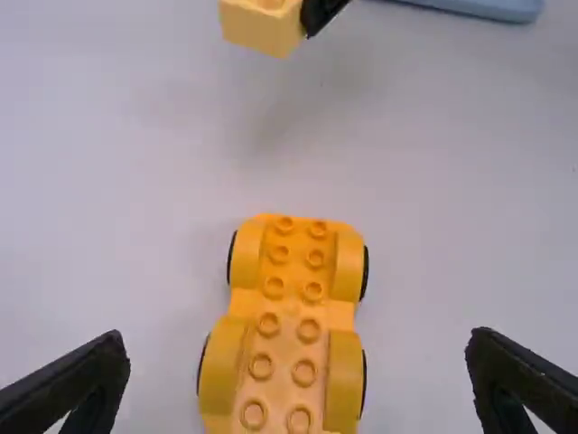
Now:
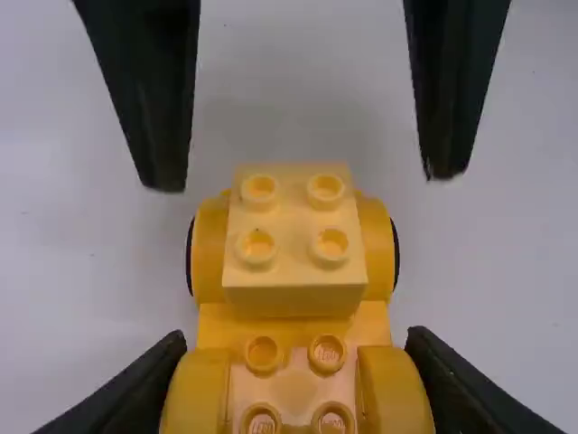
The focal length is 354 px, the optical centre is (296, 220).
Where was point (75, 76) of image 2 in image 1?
[207, 110]
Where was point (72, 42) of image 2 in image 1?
[208, 82]
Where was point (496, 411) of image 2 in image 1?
on the gripper
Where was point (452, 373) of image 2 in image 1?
on the gripper
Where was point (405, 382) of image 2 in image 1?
on the gripper
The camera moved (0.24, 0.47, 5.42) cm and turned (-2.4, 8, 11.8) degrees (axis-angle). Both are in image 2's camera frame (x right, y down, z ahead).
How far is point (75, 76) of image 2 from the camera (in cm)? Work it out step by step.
In image 1: (207, 110)
Lens distortion: small
Corrected for the turn = (207, 110) rotated by (2.4, -8, -11.8) degrees = (127, 115)
Parallax in x = 127 - 75 = 52 px
Pixels from centre = 127 - 296 = -169 px
Depth = (focal length * move right - pixels from centre * move ahead) / parallax = (354 * 0.24 - (-169) * 5.42) / 52 = (84.96 - (-915.98)) / 52 = 1000.94 / 52 = 19.2 cm
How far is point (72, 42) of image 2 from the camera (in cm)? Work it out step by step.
In image 1: (208, 82)
Lens distortion: small
Corrected for the turn = (208, 82) rotated by (2.4, -8, -11.8) degrees = (121, 85)
Parallax in x = 121 - 72 = 49 px
Pixels from centre = 121 - 296 = -175 px
Depth = (focal length * move right - pixels from centre * move ahead) / parallax = (354 * 0.24 - (-175) * 5.42) / 49 = (84.96 - (-948.5)) / 49 = 1033.46 / 49 = 21.1 cm
